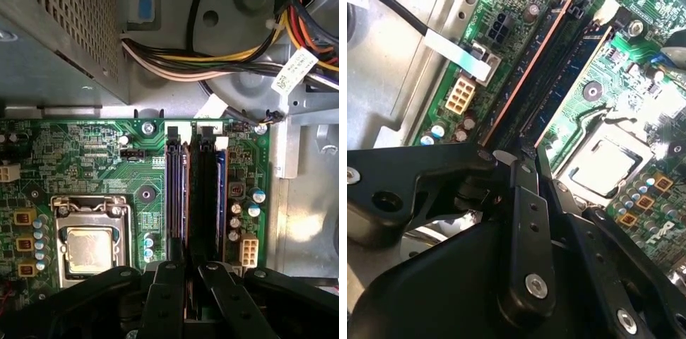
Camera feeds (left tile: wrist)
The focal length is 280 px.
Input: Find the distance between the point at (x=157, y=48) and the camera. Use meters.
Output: Maybe 0.166 m.
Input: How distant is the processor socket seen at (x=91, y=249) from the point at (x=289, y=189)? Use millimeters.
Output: Somewhere around 146 mm.
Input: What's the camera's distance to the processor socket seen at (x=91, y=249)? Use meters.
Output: Roughly 0.185 m.
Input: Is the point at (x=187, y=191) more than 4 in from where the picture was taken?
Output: Yes
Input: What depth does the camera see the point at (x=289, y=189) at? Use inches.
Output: It's roughly 8.0 in from the lens.
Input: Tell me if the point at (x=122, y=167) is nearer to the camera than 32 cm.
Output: Yes
